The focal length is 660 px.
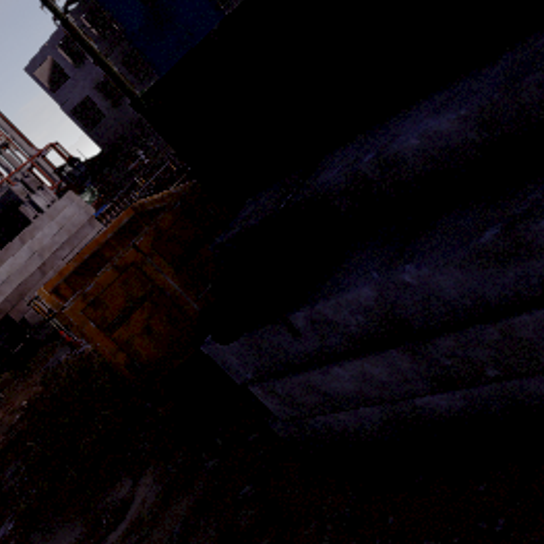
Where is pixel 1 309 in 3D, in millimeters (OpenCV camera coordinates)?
(-6430, 857, 16897)

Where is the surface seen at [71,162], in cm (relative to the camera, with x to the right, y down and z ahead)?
(-1682, -957, 5885)

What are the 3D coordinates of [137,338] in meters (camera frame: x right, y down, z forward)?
(-1.25, 0.62, 6.60)

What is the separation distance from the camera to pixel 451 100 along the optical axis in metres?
3.34

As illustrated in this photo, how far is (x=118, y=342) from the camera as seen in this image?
21.5 feet

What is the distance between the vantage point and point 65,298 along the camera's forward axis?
384 inches

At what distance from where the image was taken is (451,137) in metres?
3.20

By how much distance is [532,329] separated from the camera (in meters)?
2.90

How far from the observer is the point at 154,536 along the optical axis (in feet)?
18.8

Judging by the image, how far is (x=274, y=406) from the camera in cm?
446

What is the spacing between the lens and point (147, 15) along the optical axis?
45373 millimetres

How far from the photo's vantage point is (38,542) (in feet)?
25.2
